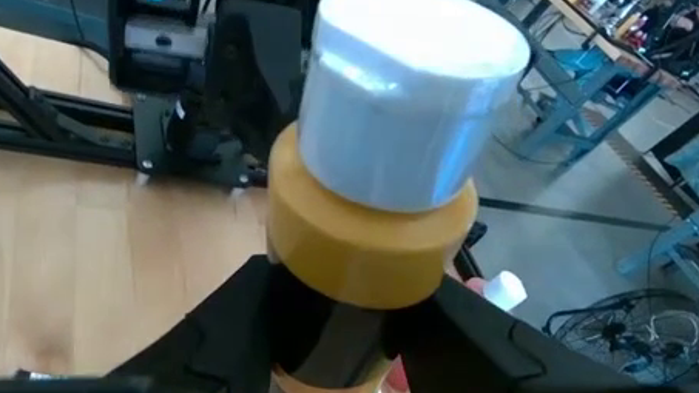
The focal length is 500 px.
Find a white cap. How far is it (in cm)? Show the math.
Location: (420, 57)
Edge pixels: (307, 78), (490, 115)
Apparent size = √((490 - 307)² + (115 - 78)²) = 187 px
Physical size ≈ 2.4 cm
Distance = focal length · physical size / apparent size = 500 · 2.4 / 187 = 6.4 cm
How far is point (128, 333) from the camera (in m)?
0.40
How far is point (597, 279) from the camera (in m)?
2.66
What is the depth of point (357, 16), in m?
0.07
